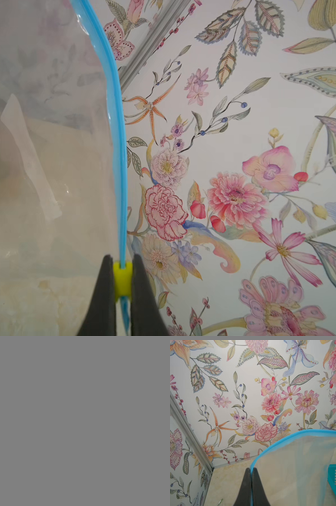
**Question:** Tell me the distance from the viewpoint to the yellow slider at (122, 276).
1) 79 mm 2) 49 mm
**Answer:** 1

**Question:** the depth at the spot at (190, 114)?
1) 524 mm 2) 314 mm 3) 1459 mm 4) 875 mm
**Answer:** 1

**Question:** Relative to the camera, is the spot at (152, 319) nearer than the spot at (271, 41)?
1) No 2) Yes
**Answer:** 2

